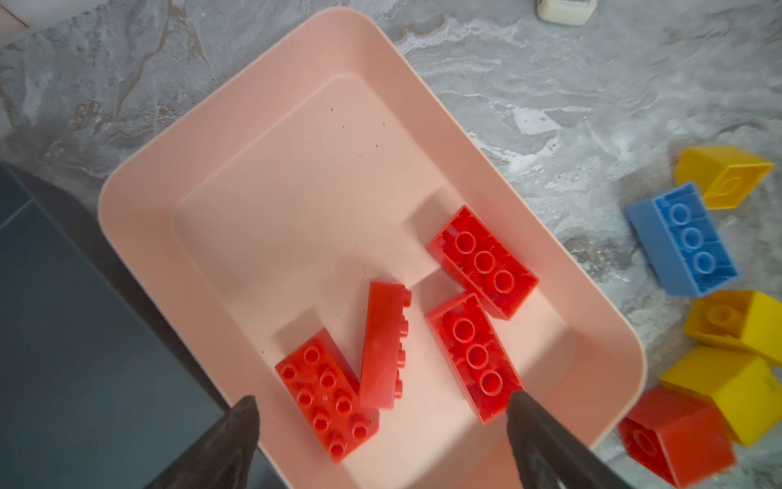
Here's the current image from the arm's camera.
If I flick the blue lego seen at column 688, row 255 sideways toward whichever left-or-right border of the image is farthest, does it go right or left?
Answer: left
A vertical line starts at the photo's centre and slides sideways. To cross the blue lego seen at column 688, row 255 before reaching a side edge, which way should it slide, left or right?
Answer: right
